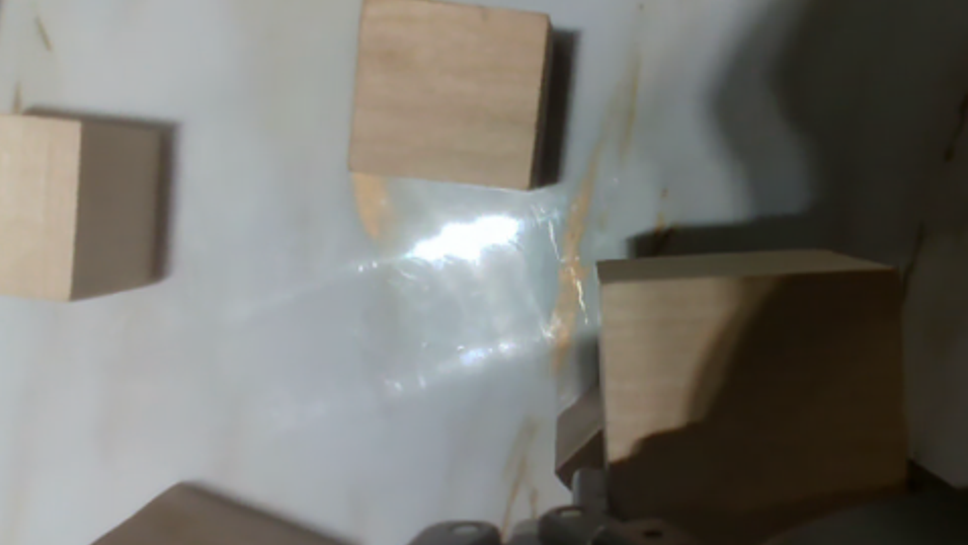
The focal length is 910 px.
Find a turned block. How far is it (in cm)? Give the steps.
Position in the image: (39, 183)
Edges: (32, 295), (47, 118)
Size in pixels = sqrt((47 - 32)**2 + (295 - 118)**2) = 178 px
Real size ~ 4.9 cm
Depth = focal length * real size / size in pixels = 910 * 4.9 / 178 = 25.1 cm
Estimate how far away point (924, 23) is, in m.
0.294
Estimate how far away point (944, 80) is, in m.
0.295
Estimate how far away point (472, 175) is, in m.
0.252
